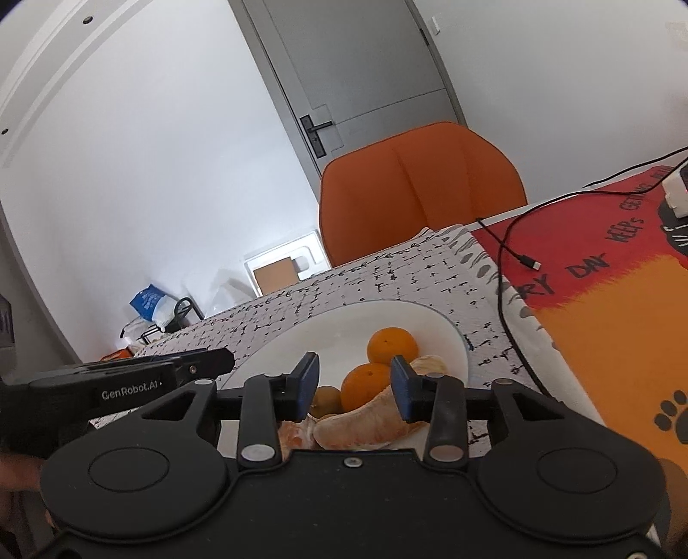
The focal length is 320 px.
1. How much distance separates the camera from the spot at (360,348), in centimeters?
27.7 centimeters.
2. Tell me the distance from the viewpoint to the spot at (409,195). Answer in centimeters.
72.9 centimeters.
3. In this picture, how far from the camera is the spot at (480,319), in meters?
0.263 meters.
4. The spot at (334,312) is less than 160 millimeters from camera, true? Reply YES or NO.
NO.
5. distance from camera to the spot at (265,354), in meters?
0.290 meters.
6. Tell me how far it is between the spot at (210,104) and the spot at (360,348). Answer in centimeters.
172.2 centimeters.
